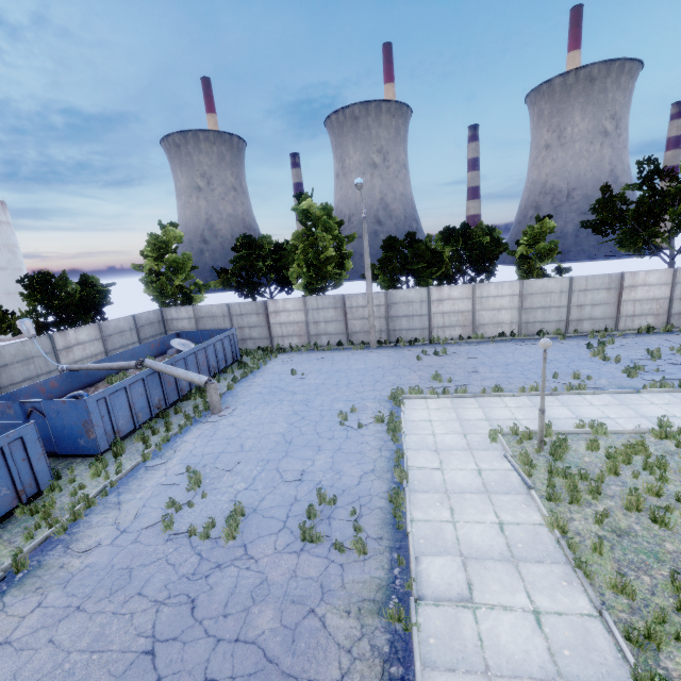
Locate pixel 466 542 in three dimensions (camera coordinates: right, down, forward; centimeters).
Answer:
(271, 434, 733)

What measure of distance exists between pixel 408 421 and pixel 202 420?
27.9ft

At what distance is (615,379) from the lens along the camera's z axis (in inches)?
581

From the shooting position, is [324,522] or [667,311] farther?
[667,311]

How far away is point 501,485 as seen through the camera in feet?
29.3

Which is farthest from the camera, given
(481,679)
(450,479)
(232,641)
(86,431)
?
(86,431)

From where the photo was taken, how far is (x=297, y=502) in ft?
29.6

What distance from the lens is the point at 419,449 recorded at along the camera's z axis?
1082 centimetres

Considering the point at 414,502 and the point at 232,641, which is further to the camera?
the point at 414,502

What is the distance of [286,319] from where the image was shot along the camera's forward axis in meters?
25.0

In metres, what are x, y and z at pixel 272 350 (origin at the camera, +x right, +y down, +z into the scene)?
(-4.98, 0.74, 25.08)

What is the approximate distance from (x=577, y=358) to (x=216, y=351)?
19905 mm

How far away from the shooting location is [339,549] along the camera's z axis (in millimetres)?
7348

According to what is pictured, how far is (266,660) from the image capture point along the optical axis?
5.48 meters

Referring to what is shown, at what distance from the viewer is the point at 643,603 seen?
5789 mm

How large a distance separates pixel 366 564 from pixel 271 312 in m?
20.0

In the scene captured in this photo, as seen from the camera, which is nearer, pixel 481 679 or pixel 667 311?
pixel 481 679

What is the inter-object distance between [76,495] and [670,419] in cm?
1844

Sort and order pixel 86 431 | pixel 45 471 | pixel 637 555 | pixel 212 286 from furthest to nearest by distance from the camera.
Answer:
pixel 212 286, pixel 86 431, pixel 45 471, pixel 637 555

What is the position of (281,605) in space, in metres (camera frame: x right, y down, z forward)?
(-1.10, 4.94, 6.34)

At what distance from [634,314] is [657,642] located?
22317 mm

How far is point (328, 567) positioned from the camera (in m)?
7.03

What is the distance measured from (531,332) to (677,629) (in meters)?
19.8
